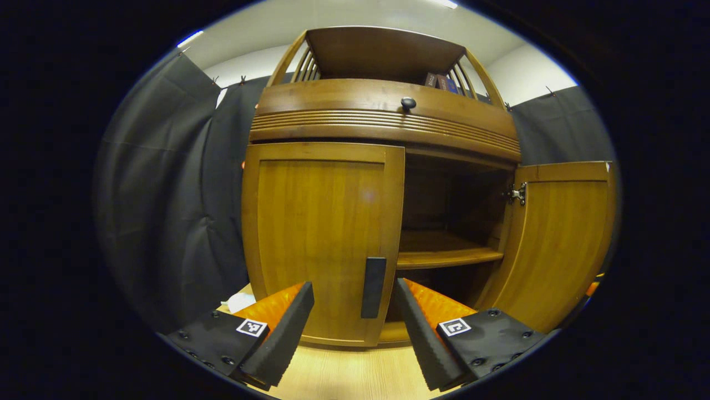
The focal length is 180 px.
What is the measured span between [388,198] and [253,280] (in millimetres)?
317

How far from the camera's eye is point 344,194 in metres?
0.265

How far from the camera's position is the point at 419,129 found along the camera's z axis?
9.71 inches

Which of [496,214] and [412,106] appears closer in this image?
[412,106]

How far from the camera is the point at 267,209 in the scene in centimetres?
27.3

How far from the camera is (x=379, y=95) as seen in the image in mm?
248

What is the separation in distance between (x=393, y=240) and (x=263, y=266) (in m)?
0.244

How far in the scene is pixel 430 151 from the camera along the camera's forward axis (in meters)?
0.257

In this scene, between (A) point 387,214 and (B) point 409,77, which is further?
(B) point 409,77

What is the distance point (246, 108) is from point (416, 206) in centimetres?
111.6

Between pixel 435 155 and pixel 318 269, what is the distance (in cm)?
29.2

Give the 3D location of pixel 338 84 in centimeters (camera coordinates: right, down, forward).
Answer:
(-2.6, -24.3, 25.0)

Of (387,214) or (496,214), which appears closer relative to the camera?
(387,214)

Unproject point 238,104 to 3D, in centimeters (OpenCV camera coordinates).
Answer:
(-71.4, -70.0, 76.7)

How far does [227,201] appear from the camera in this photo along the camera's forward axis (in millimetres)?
838

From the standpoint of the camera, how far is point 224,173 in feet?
2.663

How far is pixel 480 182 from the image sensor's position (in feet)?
1.302

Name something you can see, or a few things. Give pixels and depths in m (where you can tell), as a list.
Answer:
- pale wooden floor [355, 378]
- shoe cabinet [383, 128]: 0.248 m
- round dark knob [408, 103]: 0.231 m
- inner shelf [444, 256]: 0.317 m
